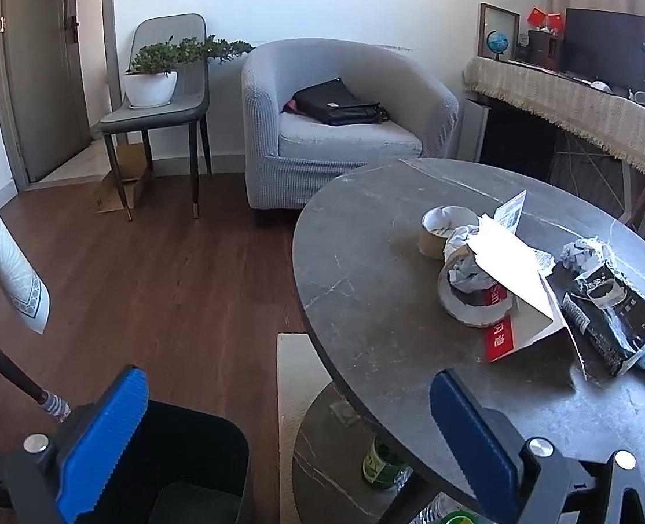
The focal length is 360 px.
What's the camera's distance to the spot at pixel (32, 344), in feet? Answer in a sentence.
I'd say 2.4 ft.
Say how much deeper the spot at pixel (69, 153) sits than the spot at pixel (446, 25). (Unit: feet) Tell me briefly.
Just about 2.1 ft.
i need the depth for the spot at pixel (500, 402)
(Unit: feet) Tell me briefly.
Roughly 0.5 ft from the viewpoint.
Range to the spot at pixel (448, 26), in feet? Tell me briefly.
About 4.5 ft from the camera.
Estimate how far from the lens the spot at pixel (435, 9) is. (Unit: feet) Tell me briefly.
Looks like 4.4 ft.
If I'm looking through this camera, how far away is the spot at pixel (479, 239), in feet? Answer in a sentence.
It's 0.6 ft away.
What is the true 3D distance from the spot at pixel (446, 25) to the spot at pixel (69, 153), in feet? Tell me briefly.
roughly 8.3 ft
